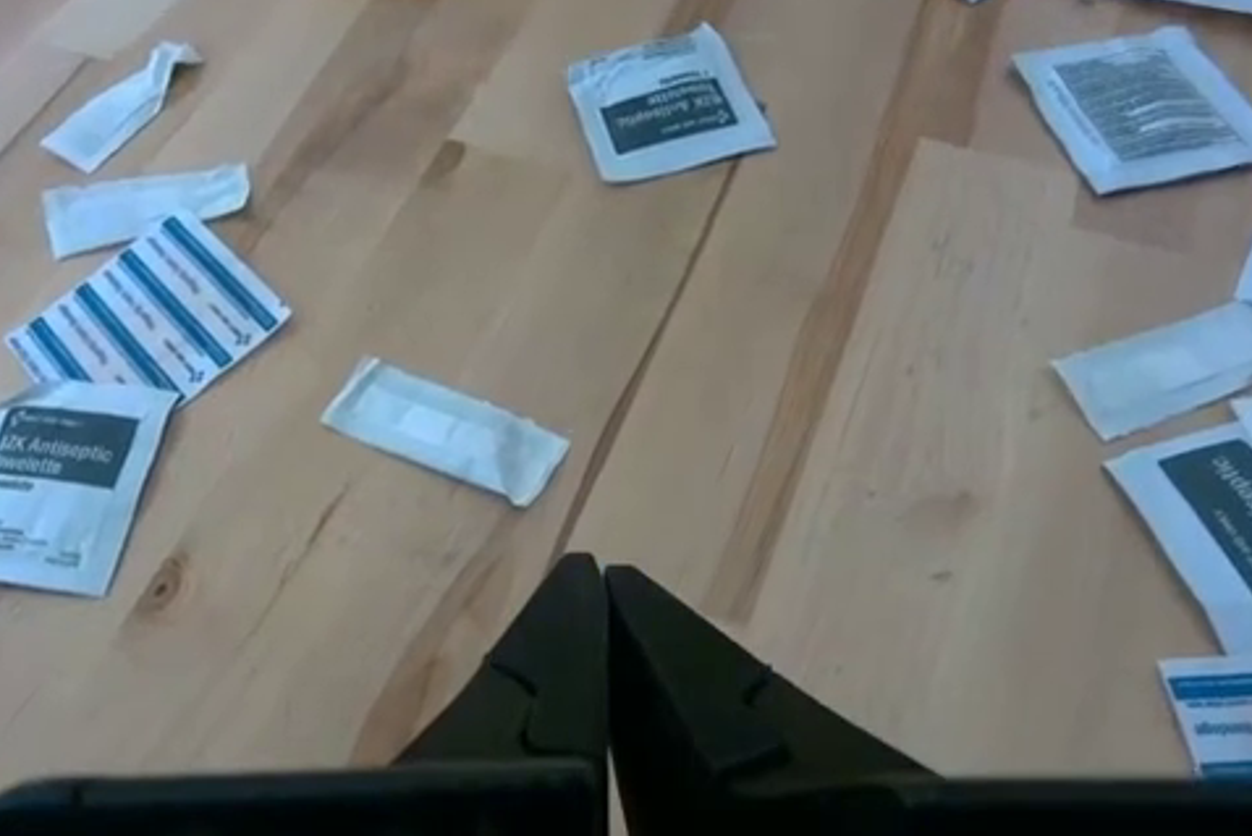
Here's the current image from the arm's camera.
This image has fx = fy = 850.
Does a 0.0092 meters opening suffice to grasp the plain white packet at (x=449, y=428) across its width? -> No.
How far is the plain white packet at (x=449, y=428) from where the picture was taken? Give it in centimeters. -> Approximately 21.0 centimeters.
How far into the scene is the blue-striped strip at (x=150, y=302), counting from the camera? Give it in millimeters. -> Approximately 239 millimeters.
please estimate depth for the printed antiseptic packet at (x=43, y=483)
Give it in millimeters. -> Approximately 213 millimeters.
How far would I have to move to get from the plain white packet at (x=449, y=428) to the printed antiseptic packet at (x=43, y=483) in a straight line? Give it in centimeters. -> Approximately 10.4 centimeters.
